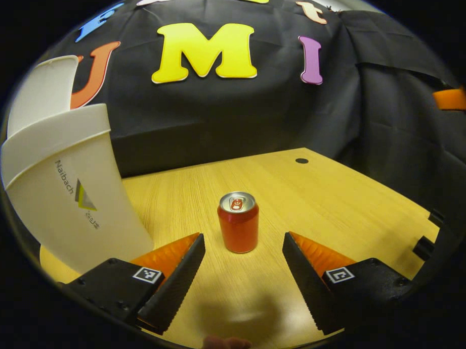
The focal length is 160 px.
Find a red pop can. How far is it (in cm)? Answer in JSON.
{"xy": [238, 209], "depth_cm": 20.2}
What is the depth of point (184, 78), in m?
0.387
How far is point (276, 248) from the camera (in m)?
0.242
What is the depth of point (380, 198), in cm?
33.4
